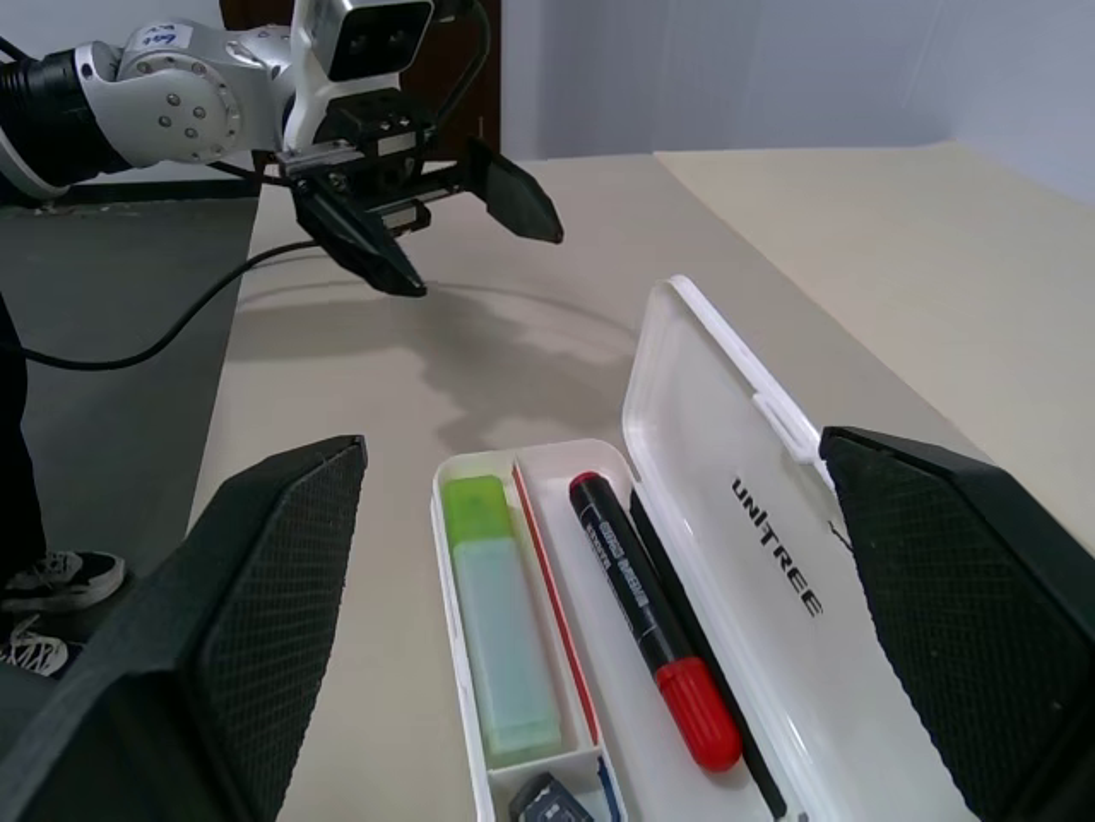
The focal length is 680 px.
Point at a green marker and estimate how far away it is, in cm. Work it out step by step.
Position in the image: (515, 694)
Endpoints: (463, 626), (533, 613)
Size in the image = sqrt((533 - 463)**2 + (626 - 613)**2) = 71 px
Physical size ~ 2.5 cm
Distance = focal length * physical size / size in the image = 680 * 2.5 / 71 = 23.9 cm
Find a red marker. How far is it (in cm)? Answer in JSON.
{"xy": [681, 677], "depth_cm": 21.6}
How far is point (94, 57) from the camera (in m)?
0.299
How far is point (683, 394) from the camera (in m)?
0.272
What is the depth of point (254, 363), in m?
0.373
